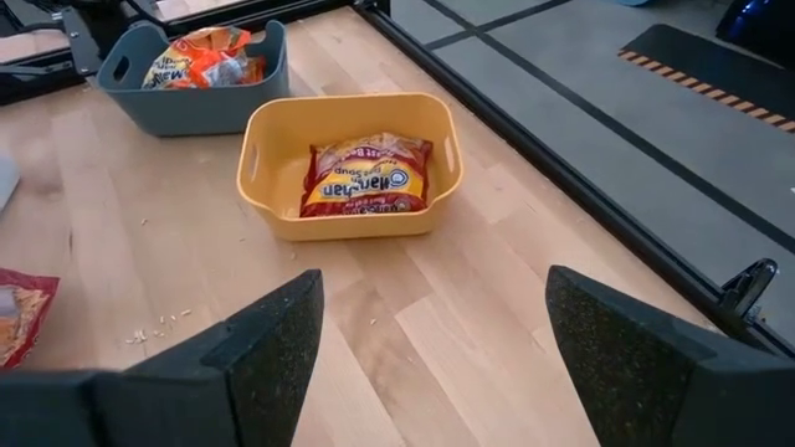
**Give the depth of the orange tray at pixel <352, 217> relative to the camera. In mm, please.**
369

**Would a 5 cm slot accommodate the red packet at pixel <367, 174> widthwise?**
no

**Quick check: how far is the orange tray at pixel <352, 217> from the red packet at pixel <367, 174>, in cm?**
5.5

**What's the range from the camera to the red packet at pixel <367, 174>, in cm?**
40.1

